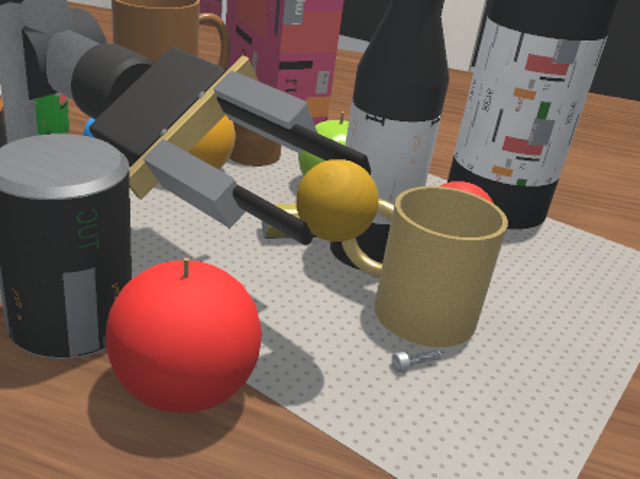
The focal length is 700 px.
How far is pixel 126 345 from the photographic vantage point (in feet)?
1.069

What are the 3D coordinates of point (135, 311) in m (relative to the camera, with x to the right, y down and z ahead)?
(-0.089, 0.035, 0.328)

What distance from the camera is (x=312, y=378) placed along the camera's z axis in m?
0.400

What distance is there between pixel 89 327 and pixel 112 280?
0.030 meters

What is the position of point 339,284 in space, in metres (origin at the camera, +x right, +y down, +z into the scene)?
(0.013, 0.031, 0.487)

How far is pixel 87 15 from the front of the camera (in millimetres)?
521

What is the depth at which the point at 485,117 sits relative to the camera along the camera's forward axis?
1.829 ft

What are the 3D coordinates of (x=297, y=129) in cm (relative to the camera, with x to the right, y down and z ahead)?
(-1.3, -6.1, 39.0)

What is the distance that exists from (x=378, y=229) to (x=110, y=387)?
0.212 meters

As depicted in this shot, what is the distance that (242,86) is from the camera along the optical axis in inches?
16.36

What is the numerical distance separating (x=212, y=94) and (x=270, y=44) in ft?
0.845

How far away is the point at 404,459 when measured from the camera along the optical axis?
0.357 m

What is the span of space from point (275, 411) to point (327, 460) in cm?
4.1

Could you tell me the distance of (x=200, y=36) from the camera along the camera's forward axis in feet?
3.239

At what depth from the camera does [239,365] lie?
338 millimetres

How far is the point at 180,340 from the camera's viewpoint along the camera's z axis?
1.051ft
